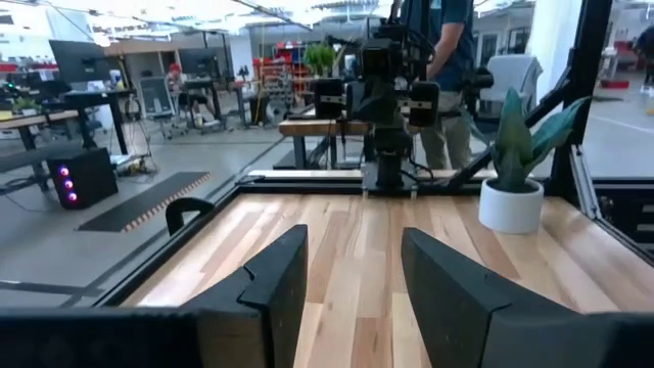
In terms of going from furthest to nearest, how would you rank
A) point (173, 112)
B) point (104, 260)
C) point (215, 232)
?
point (173, 112) > point (104, 260) > point (215, 232)

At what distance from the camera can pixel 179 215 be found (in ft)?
2.293

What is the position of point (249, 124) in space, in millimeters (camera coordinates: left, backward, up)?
(1305, -5428, 1033)

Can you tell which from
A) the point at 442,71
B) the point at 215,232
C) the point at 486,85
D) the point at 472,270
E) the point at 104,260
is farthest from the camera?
the point at 104,260

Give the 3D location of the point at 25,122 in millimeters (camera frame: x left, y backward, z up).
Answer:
(2783, -2994, 595)

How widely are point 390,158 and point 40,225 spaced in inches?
144.89

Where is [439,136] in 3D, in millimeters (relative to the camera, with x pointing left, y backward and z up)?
(-640, -1914, 294)

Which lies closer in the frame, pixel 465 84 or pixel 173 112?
pixel 465 84

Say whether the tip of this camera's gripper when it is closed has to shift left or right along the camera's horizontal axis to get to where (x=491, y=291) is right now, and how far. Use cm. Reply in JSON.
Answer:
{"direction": "right", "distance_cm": 2.2}

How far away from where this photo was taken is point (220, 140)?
214.09 inches

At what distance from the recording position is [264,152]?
179.80 inches

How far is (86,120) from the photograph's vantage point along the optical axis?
3.766 m

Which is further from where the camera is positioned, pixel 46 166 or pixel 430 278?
pixel 46 166

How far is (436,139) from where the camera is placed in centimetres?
192.3

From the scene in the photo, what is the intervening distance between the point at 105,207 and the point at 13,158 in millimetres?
1018

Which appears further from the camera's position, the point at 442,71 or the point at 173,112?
the point at 173,112

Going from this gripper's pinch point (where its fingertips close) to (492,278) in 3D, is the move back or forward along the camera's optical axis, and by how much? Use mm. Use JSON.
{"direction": "back", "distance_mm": 39}

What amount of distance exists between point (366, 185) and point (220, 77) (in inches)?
196.80

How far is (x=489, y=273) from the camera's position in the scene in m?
0.073

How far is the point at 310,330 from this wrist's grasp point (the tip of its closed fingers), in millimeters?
319

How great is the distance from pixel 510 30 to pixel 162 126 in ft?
17.310

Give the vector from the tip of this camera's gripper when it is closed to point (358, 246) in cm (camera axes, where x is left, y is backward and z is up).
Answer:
(-3.9, -45.8, -8.3)

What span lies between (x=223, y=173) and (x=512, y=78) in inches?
124.51

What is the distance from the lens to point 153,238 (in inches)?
105.35

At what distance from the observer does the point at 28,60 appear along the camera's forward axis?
154.49 inches

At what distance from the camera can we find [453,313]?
0.241ft

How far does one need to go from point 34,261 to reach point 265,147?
2.811m
